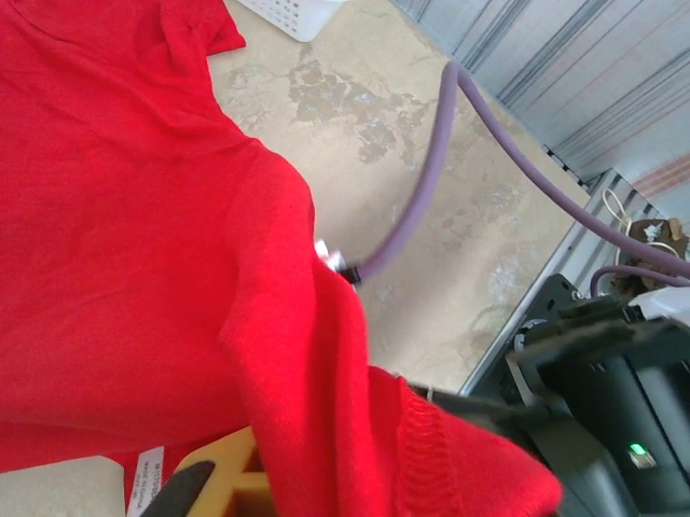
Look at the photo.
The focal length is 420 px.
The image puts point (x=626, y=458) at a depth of 0.17 metres.
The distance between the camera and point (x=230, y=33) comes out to 0.47 metres.
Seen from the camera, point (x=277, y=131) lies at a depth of 0.45 metres.
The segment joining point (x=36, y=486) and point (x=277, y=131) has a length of 0.37 metres.
